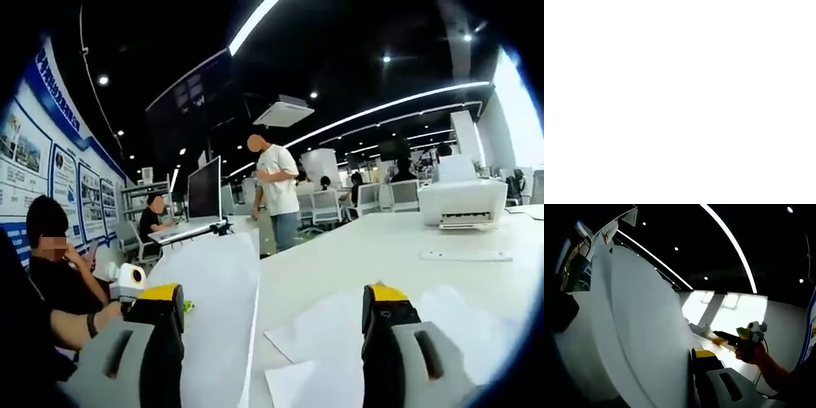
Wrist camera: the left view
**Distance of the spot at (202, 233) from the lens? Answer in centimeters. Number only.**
56.9

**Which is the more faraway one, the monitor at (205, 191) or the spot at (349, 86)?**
spot at (349, 86)

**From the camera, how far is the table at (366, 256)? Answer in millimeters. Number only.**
438

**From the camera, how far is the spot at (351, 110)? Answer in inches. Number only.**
143.3

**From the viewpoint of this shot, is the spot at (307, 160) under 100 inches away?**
no

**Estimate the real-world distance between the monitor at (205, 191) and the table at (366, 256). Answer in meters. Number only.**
0.638

